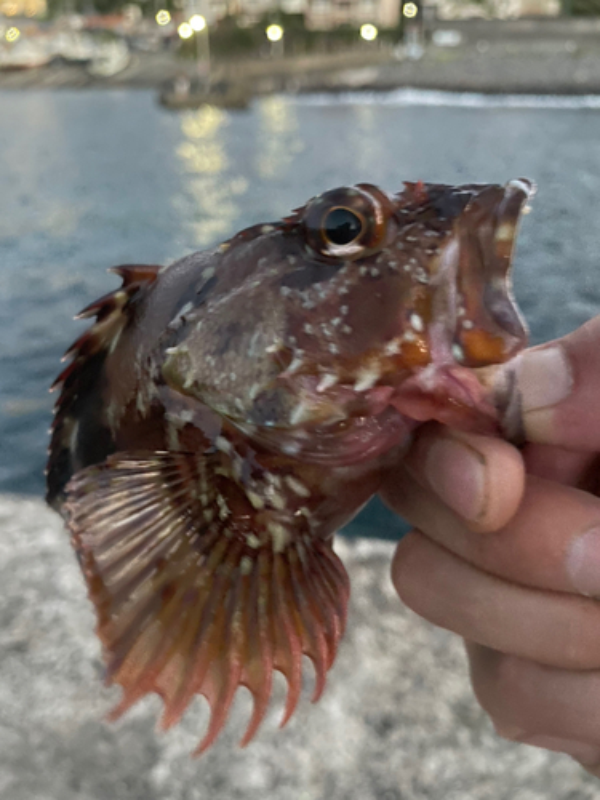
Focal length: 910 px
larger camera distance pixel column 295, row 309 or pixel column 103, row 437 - Pixel column 103, row 437.
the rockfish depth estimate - 0.16 metres.
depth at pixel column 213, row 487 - 0.18 metres.
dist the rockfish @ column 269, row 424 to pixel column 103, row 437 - 0.05 metres.
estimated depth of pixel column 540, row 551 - 0.18 metres.
